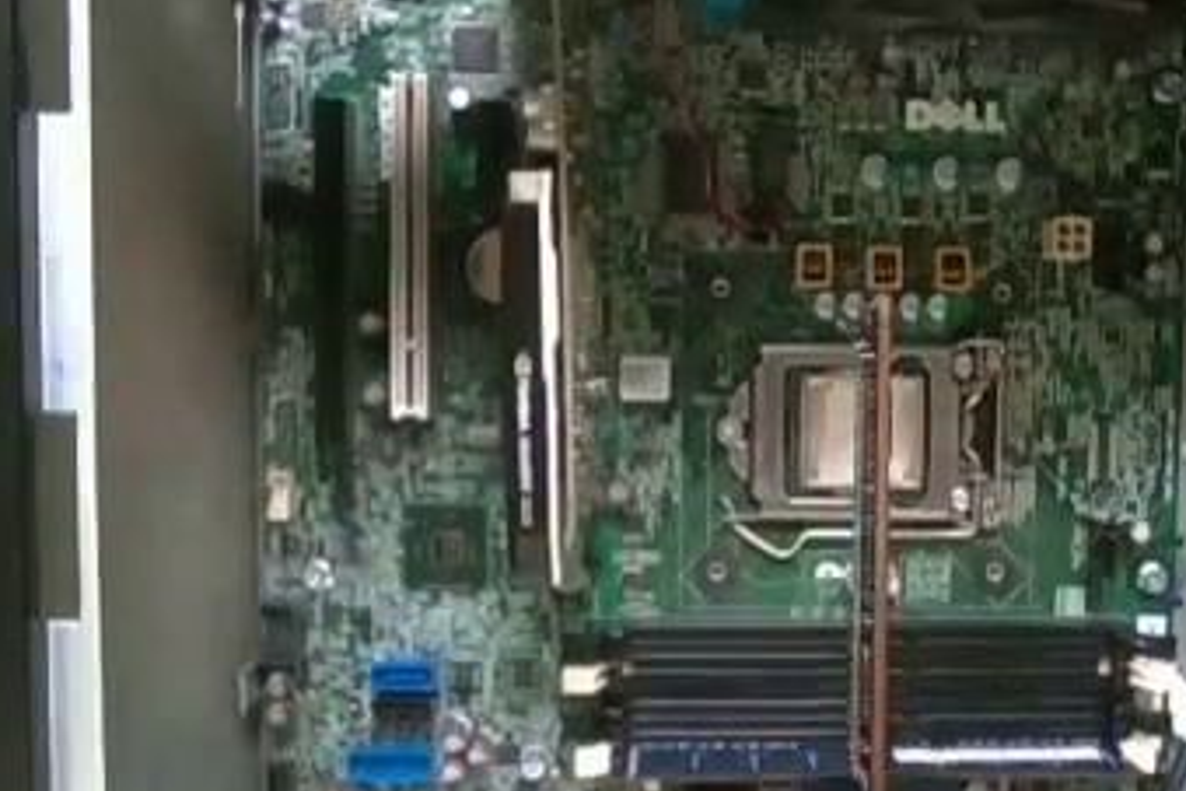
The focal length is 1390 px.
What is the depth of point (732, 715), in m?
0.365
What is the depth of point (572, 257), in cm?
30.0
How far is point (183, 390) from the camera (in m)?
0.316
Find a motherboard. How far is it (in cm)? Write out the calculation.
Location: (718, 194)
Edge pixels: (262, 405), (1178, 411)
Span in pixels = √((1178 − 262)² + (411 − 405)²) = 916 px
Actual span ≈ 24.4 cm
Depth = focal length × actual span / span in pixels = 1390 × 24.4 / 916 = 37.0 cm
